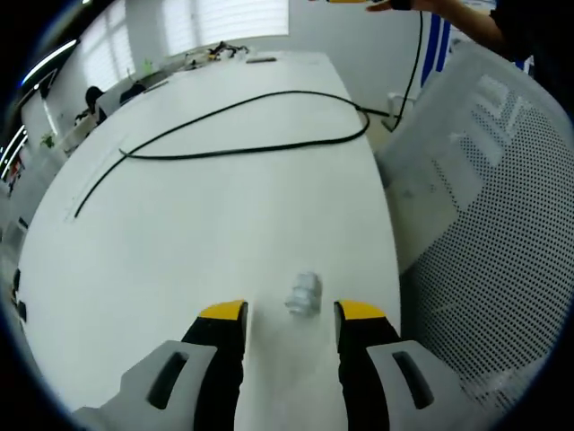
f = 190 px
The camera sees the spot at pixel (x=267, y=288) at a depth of 14.1 cm.
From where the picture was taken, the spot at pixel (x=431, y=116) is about 14.4 cm away.
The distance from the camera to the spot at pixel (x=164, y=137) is 28.5 cm.
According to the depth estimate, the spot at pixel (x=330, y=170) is 21.9 cm from the camera.
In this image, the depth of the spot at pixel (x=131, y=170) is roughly 23.3 cm.
